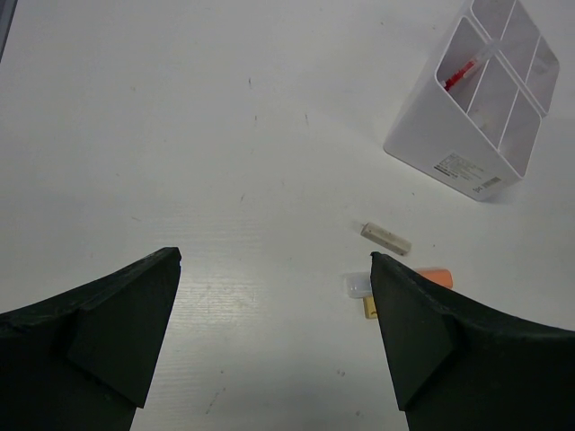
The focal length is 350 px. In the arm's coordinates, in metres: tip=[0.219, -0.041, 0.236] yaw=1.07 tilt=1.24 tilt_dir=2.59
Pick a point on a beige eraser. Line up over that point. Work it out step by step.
Beige eraser: at (375, 233)
Spot straight below the gripper: (252, 311)
Error right in the image ≈ 0.131 m
Error up in the image ≈ 0.083 m
Image right, in the arm's axes = (cos(yaw), sin(yaw)) = (cos(1.07), sin(1.07)) = (0.480, 0.877)
Image up, in the arm's axes = (-sin(yaw), cos(yaw)) = (-0.877, 0.480)
Move = error right × image right + error up × image up = 0.131 × (0.480, 0.877) + 0.083 × (-0.877, 0.480) = (-0.010, 0.155) m
Goal = tip + move = (0.219, -0.041) + (-0.010, 0.155) = (0.209, 0.114) m
Distance to move = √((-0.010)² + 0.155²) = 0.155 m
Lined up to begin with (within 0.02 m)? 0.155 ≥ 0.02, so no
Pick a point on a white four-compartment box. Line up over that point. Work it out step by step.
White four-compartment box: at (470, 135)
Spot straight below the gripper: (252, 311)
Error right in the image ≈ 0.206 m
Error up in the image ≈ 0.164 m
Image right, in the arm's axes = (cos(yaw), sin(yaw)) = (cos(1.07), sin(1.07)) = (0.480, 0.877)
Image up, in the arm's axes = (-sin(yaw), cos(yaw)) = (-0.877, 0.480)
Move = error right × image right + error up × image up = 0.206 × (0.480, 0.877) + 0.164 × (-0.877, 0.480) = (-0.045, 0.259) m
Goal = tip + move = (0.219, -0.041) + (-0.045, 0.259) = (0.174, 0.218) m
Distance to move = √((-0.045)² + 0.259²) = 0.263 m
Lined up to begin with (within 0.02 m)? 0.263 ≥ 0.02, so no
